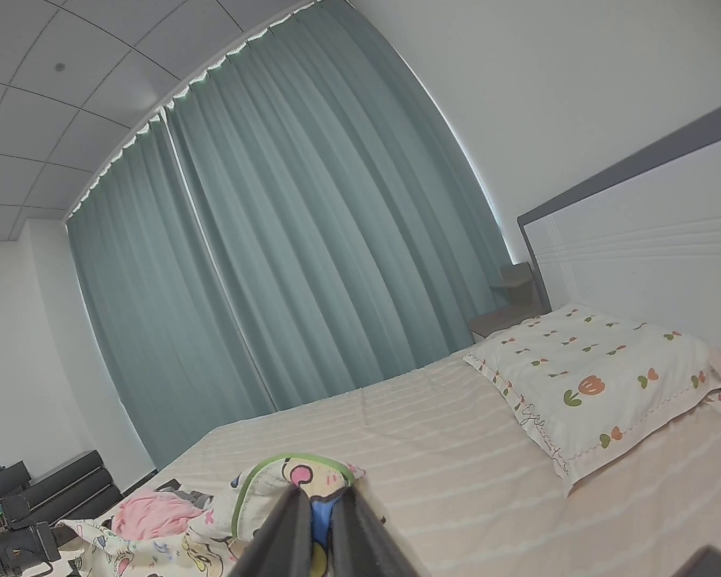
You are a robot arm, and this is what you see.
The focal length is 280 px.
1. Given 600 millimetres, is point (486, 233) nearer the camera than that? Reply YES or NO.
NO.
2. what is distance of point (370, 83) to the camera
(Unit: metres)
1.543 metres.
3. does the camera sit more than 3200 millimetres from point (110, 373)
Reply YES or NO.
NO.
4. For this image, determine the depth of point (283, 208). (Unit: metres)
1.625 metres.
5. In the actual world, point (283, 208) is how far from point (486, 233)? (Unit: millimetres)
1163 millimetres.
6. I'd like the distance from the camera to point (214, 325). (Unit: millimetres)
1706 millimetres.
